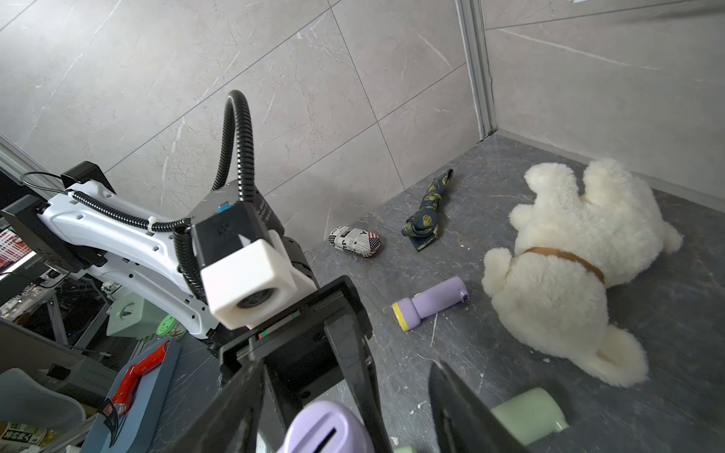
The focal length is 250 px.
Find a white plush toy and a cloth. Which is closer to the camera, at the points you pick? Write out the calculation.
White plush toy: at (590, 239), depth ≈ 29.5 cm
Cloth: at (421, 230), depth ≈ 54.1 cm
Comparison: 29.5 < 54.1
Closer to the camera: white plush toy
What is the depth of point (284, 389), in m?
0.17
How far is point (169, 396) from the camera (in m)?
0.58
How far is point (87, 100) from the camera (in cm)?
53.2
